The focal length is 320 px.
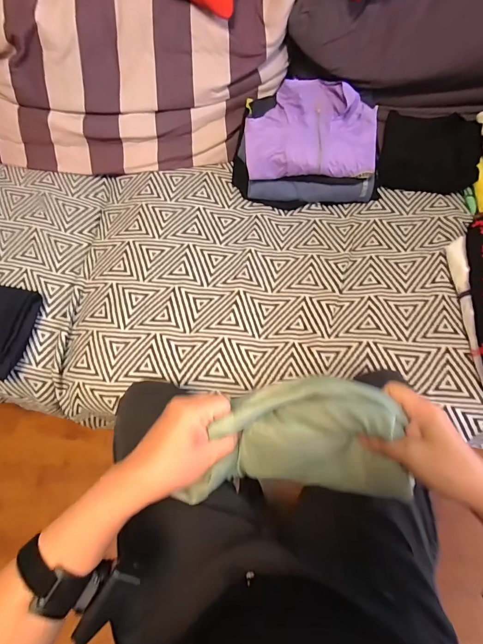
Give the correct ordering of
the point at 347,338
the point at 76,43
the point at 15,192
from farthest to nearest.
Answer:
the point at 15,192, the point at 76,43, the point at 347,338

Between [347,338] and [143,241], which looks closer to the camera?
[347,338]

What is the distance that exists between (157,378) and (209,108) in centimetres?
65.1

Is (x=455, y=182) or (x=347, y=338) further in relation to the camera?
(x=455, y=182)

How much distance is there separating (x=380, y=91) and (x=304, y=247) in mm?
414

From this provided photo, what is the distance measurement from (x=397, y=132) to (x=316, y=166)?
251 millimetres

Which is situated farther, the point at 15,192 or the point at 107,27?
the point at 15,192

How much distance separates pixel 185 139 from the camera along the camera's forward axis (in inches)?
31.40

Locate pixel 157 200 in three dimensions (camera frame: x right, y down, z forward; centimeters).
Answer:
(-20.6, -29.8, 78.6)

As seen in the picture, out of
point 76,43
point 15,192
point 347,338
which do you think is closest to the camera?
point 347,338

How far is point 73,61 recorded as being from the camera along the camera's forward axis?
2.320ft

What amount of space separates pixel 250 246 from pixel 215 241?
0.272 ft

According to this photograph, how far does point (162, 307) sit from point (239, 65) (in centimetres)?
59.0

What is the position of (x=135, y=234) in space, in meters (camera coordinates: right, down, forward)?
(-0.252, -0.206, 0.758)

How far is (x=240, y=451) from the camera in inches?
15.30

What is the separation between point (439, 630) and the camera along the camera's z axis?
0.383 metres

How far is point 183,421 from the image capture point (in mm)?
330

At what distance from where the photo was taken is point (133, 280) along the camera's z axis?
71.6 cm

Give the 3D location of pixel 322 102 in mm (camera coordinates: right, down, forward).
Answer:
(177, -483, 705)

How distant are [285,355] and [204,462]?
0.334 m

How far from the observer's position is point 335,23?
68.3 centimetres

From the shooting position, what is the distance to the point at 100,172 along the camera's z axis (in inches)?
32.73

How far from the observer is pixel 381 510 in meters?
0.436
